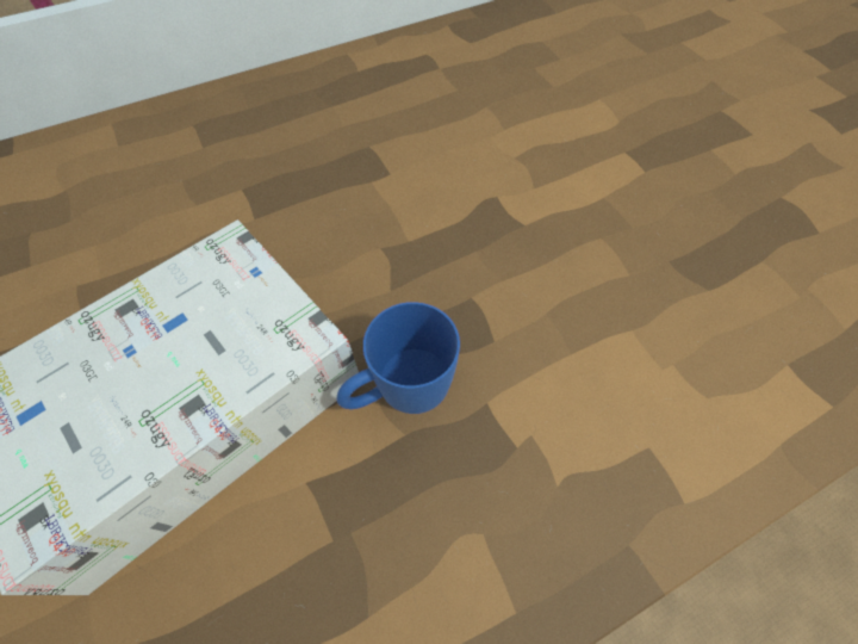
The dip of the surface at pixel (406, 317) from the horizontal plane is 87 deg.
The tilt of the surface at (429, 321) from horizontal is 87 deg.
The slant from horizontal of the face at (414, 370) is 0 deg.
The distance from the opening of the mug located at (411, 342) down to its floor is 7 centimeters.
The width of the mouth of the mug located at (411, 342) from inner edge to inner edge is 7 centimeters.
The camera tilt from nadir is 30 deg.
